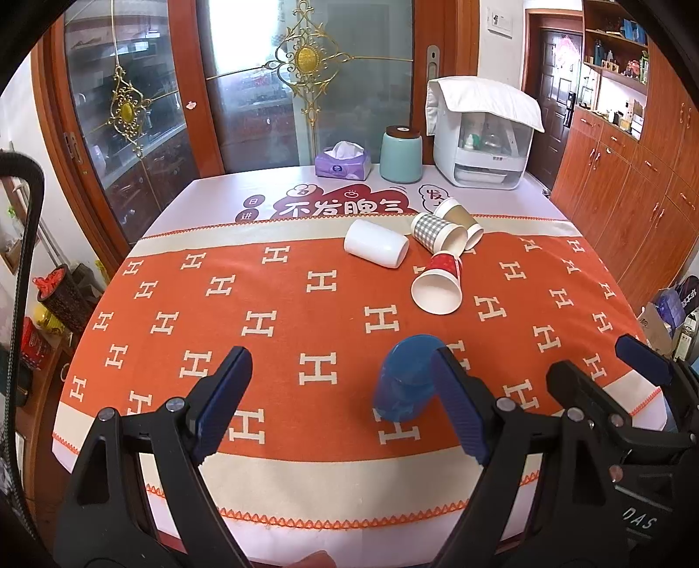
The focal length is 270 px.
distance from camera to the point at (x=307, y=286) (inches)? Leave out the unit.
16.8
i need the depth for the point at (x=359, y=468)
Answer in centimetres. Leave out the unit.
23.6
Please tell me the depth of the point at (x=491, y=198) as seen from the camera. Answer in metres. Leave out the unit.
0.621
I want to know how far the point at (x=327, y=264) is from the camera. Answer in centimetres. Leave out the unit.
45.9
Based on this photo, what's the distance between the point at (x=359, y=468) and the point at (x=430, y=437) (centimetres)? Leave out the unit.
8.9
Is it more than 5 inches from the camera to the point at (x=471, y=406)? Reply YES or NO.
NO.
